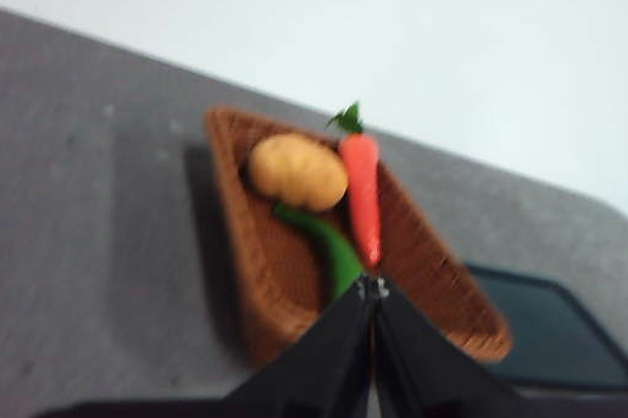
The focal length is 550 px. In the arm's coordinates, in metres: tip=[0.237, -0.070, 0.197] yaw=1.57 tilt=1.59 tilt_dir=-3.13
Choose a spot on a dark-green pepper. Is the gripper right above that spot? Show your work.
Dark-green pepper: pixel (328, 245)
Spot straight below the gripper: below the picture
Offset right in the picture ≈ 0.021 m
Offset up in the picture ≈ 0.285 m
Picture right, in the arm's axes = (cos(yaw), sin(yaw)) = (cos(1.57), sin(1.57)) = (0.001, 1.000)
Picture up, in the arm's axes = (-sin(yaw), cos(yaw)) = (-1.000, 0.001)
Move = offset right × picture right + offset up × picture up = 0.021 × (0.001, 1.000) + 0.285 × (-1.000, 0.001) = (-0.285, 0.021) m
Goal = tip + move = (0.237, -0.070) + (-0.285, 0.021) = (-0.048, -0.049) m
Length of the move = √((-0.285)² + 0.021²) = 0.286 m
Lined up (within 0.02 m)? 0.286 ≥ 0.02, so no
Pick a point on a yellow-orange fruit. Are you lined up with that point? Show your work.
Yellow-orange fruit: pixel (295, 170)
Spot straight below the gripper: below the picture
Offset right in the picture ≈ -0.027 m
Offset up in the picture ≈ 0.340 m
Picture right, in the arm's axes = (cos(yaw), sin(yaw)) = (cos(1.57), sin(1.57)) = (0.001, 1.000)
Picture up, in the arm's axes = (-sin(yaw), cos(yaw)) = (-1.000, 0.001)
Move = offset right × picture right + offset up × picture up = -0.027 × (0.001, 1.000) + 0.340 × (-1.000, 0.001) = (-0.340, -0.027) m
Goal = tip + move = (0.237, -0.070) + (-0.340, -0.027) = (-0.103, -0.097) m
Length of the move = √((-0.340)² + (-0.027)²) = 0.341 m
Lined up (within 0.02 m)? 0.341 ≥ 0.02, so no
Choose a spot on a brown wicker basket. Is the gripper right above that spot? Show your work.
Brown wicker basket: pixel (426, 267)
Spot straight below the gripper: below the picture
Offset right in the picture ≈ 0.103 m
Offset up in the picture ≈ 0.292 m
Picture right, in the arm's axes = (cos(yaw), sin(yaw)) = (cos(1.57), sin(1.57)) = (0.001, 1.000)
Picture up, in the arm's axes = (-sin(yaw), cos(yaw)) = (-1.000, 0.001)
Move = offset right × picture right + offset up × picture up = 0.103 × (0.001, 1.000) + 0.292 × (-1.000, 0.001) = (-0.292, 0.103) m
Goal = tip + move = (0.237, -0.070) + (-0.292, 0.103) = (-0.055, 0.033) m
Length of the move = √((-0.292)² + 0.103²) = 0.310 m
Lined up (within 0.02 m)? 0.310 ≥ 0.02, so no
